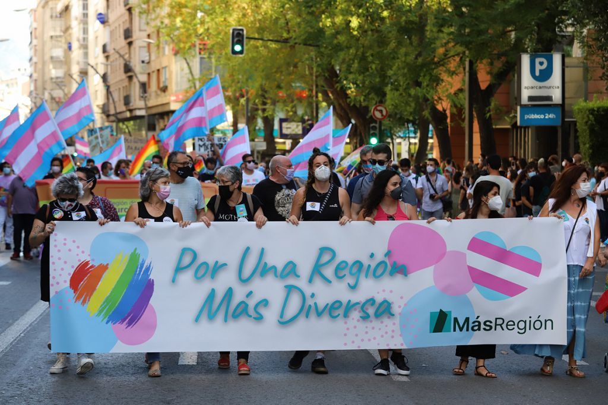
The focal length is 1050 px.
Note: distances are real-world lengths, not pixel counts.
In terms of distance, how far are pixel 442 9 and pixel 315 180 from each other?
16.6 metres

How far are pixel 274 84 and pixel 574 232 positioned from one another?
33.4 metres

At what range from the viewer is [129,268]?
812cm

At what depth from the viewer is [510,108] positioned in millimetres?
43188

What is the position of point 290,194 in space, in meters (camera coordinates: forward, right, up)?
(9.34, -0.12, 0.07)

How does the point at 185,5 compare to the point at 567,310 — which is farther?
the point at 185,5

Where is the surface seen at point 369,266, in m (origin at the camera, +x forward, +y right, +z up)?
(8.29, 0.52, -0.50)

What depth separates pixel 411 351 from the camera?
945 cm

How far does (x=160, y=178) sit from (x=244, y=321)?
1350 mm

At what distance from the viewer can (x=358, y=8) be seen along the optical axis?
1128 inches

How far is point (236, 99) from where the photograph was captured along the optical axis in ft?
172

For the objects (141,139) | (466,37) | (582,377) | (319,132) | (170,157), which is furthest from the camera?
(141,139)

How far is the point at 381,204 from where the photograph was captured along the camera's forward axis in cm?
851

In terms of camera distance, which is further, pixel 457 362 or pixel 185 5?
pixel 185 5

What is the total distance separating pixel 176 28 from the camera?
4816 cm

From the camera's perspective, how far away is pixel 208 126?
777 inches

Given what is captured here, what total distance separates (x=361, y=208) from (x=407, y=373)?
137 centimetres

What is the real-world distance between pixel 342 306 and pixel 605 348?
275cm

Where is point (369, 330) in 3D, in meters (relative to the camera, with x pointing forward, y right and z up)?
(8.23, 0.51, -1.00)

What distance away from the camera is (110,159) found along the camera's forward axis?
25109mm

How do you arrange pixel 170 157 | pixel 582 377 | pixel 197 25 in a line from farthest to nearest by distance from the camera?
pixel 197 25
pixel 170 157
pixel 582 377

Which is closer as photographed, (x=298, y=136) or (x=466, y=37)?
(x=466, y=37)

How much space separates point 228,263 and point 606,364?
3.09 metres
